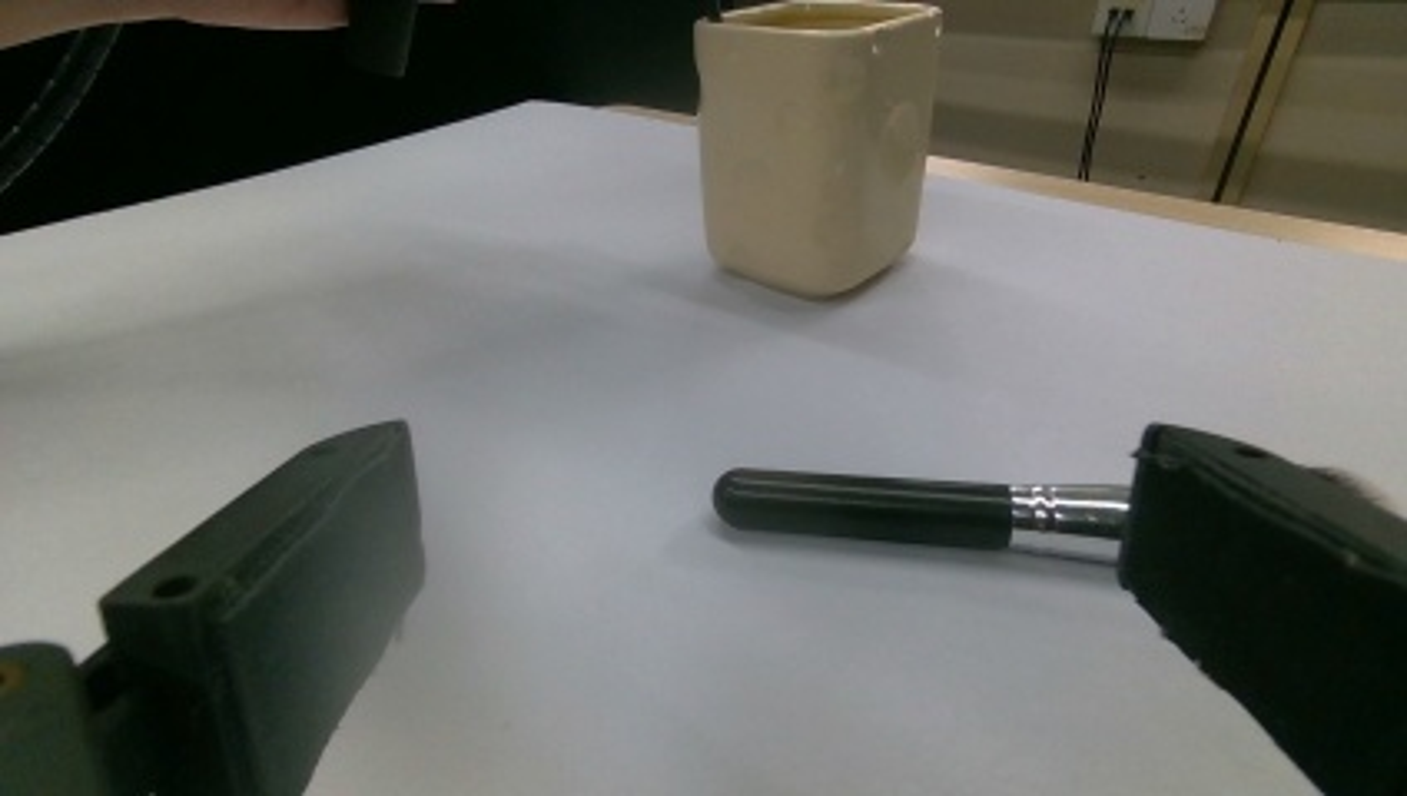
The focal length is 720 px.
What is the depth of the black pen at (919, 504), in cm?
19.2
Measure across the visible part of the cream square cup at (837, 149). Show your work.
Real span ≈ 9.6 cm
Opposite edges: (701, 149), (927, 149)
Apparent span = 927 − 701 = 226 px
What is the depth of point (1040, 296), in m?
0.311
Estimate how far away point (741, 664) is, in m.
0.171
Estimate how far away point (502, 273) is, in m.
0.363
